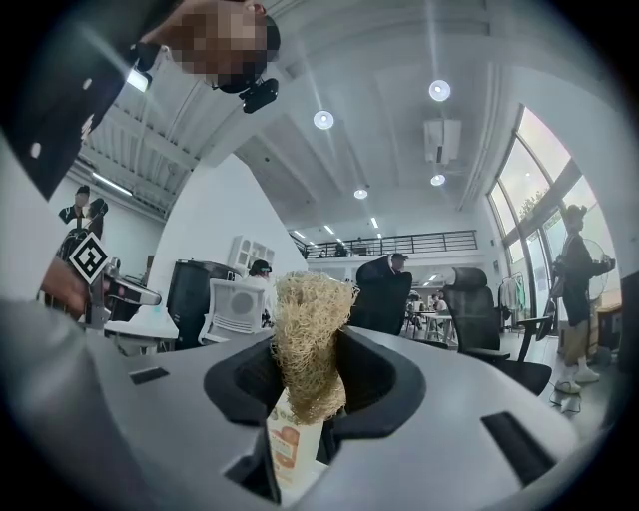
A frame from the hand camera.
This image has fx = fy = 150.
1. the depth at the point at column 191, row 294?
~119.8 centimetres
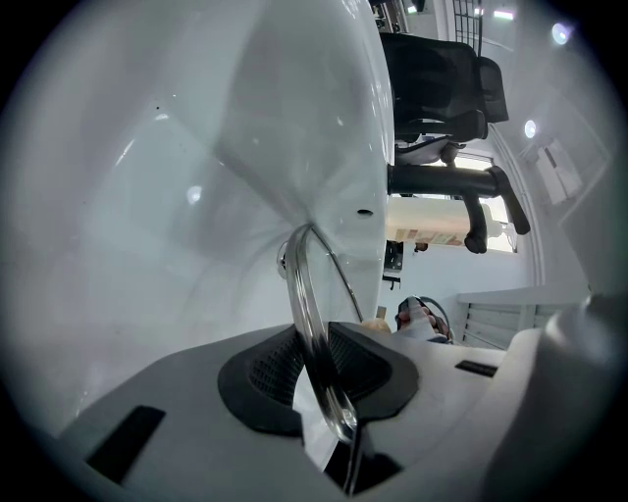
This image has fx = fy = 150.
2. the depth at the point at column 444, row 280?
~272.3 centimetres
